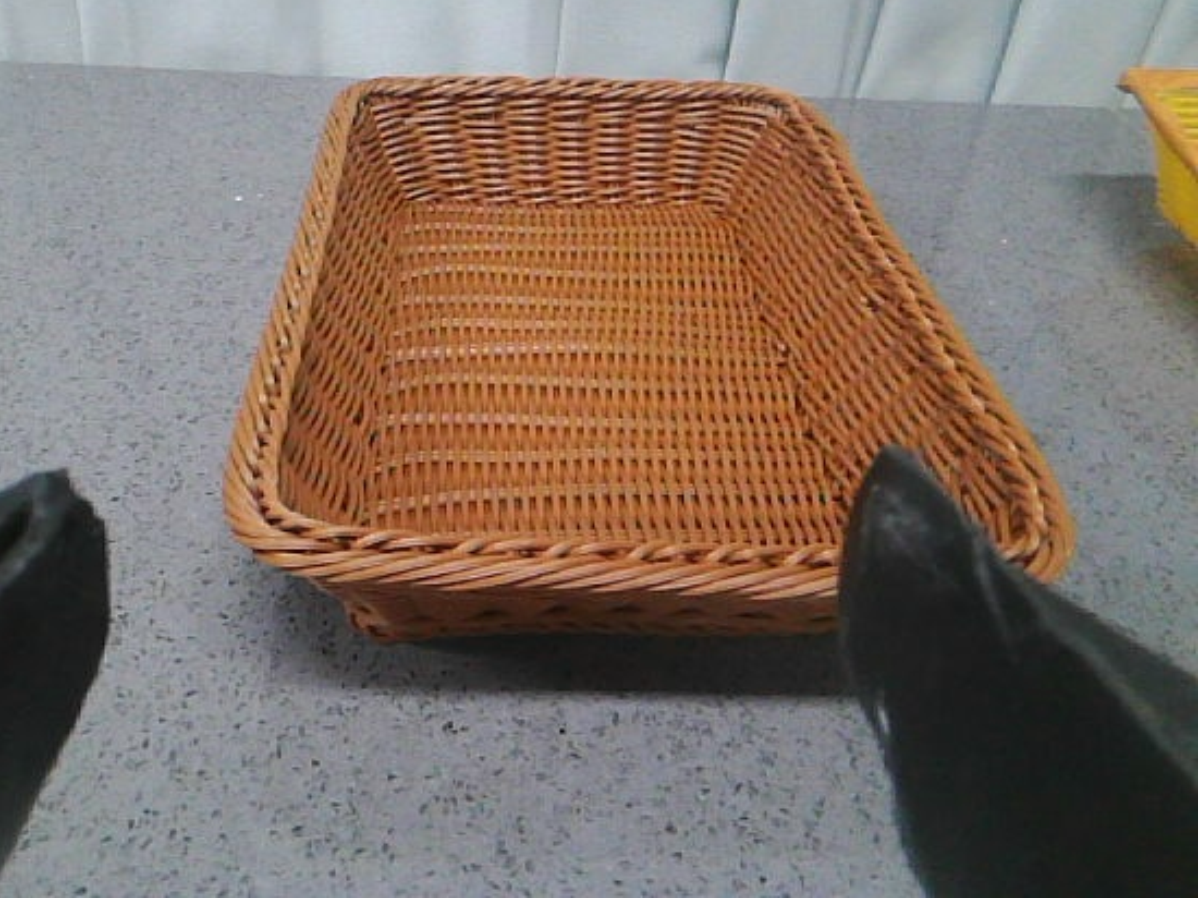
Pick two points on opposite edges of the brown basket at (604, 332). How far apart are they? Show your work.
Actual size ~ 24.2 cm
Edge pixels: (258, 358), (976, 358)
Apparent size = 976 - 258 = 718 px
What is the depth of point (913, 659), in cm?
8.8
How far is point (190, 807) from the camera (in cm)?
28.8
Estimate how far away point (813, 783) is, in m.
0.303
